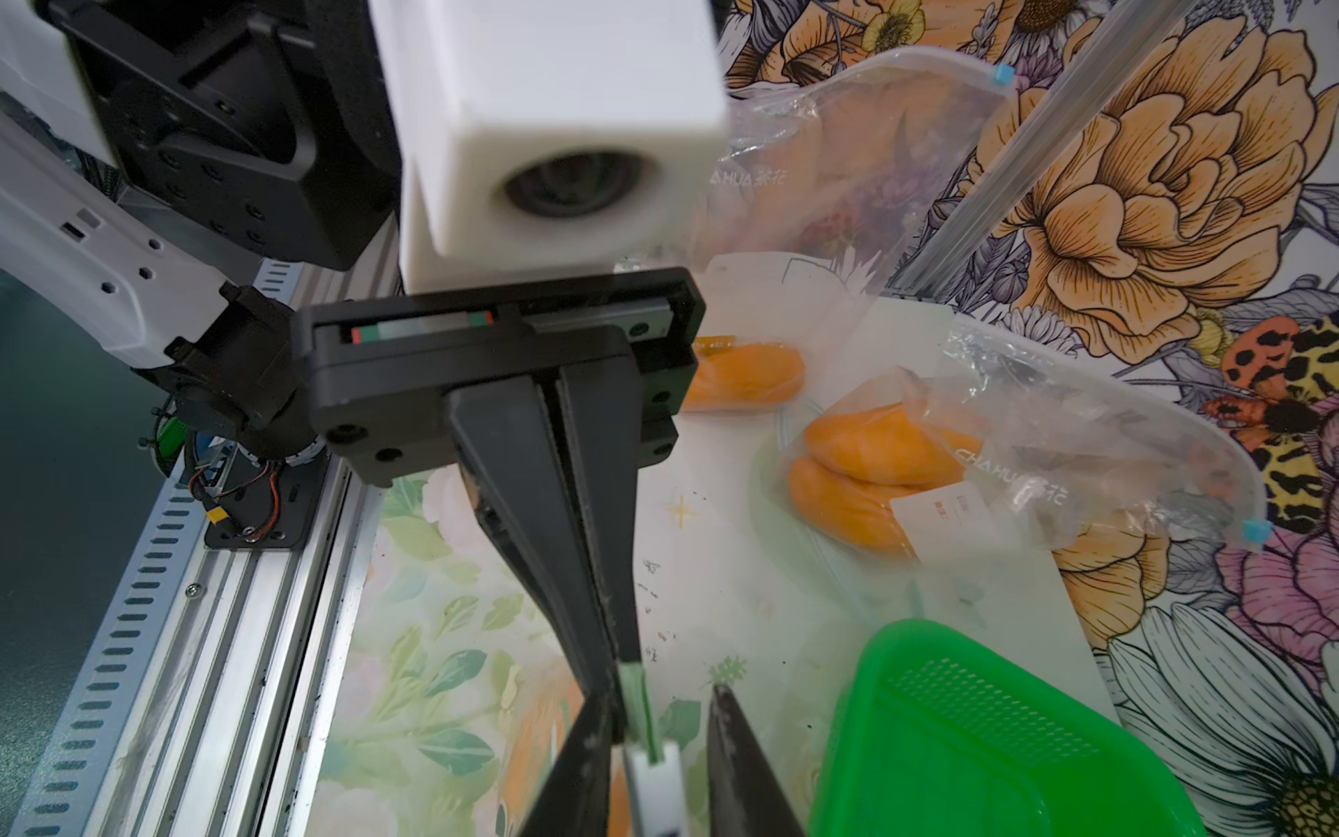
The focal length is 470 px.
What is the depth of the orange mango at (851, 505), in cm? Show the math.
Actual span: about 5.7 cm
Edge pixels: (841, 540), (859, 480)
Span in the image = sqrt((859 - 841)^2 + (540 - 480)^2) = 63 px
Distance = focal length * actual span / span in the image = 470 * 5.7 / 63 = 42.5 cm
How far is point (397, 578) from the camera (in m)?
0.390
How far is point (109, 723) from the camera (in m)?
0.322
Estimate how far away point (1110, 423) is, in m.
0.288
